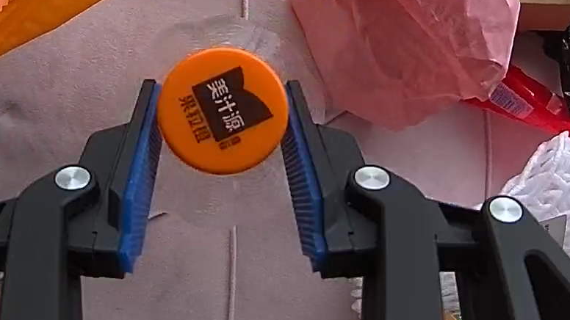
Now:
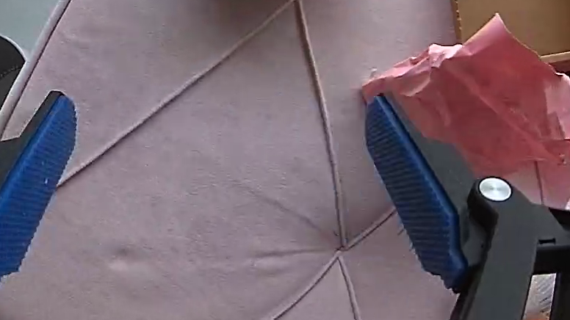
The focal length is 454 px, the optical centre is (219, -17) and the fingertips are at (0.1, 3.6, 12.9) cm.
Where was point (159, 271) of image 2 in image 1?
[39, 134]
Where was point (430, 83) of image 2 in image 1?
out of view
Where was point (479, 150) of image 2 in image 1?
[398, 74]
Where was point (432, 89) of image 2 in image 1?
out of view
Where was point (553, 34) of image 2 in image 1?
out of view
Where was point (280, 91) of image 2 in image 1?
out of view
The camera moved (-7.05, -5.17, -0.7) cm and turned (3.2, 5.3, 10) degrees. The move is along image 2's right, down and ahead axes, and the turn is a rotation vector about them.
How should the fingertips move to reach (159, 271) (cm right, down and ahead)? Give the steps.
In image 1: (39, 134)
Lens distortion: significant, but it mostly cancels in the depth
Corrected for the turn = (39, 134) rotated by (-3.2, -5.3, -10) degrees = (17, 204)
Parallax in x = 17 - 159 = -142 px
Pixels from centre = 17 - 219 = -202 px
Depth = (focal length * move right - pixels from centre * move ahead) / parallax = (454 * (-7.05) - (-202) * (-0.7)) / (-142) = (-3200.7 - 141.4) / (-142) = -3342.1 / (-142) = 23.5 cm
Right of the camera ~ -3.6 cm
Down from the camera ~ 17.6 cm
From the fingertips = (right, down, depth) - fingertips = (-3.6, 17.6, 23.5) - (0.1, 3.6, 12.9) = (-3.7, 14.0, 10.6) cm
Is that point where the fingertips would close? no
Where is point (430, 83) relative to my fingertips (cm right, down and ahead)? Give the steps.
In image 1: out of view, so can't triangulate
Depth by eye ~ 19.5 cm
Right of the camera ~ 10.0 cm
Down from the camera ~ 4.8 cm
From the fingertips = (right, down, depth) - fingertips = (10.0, 4.8, 19.5) - (0.1, 3.6, 12.9) = (9.9, 1.2, 6.6) cm
Is that point where the fingertips would close? no
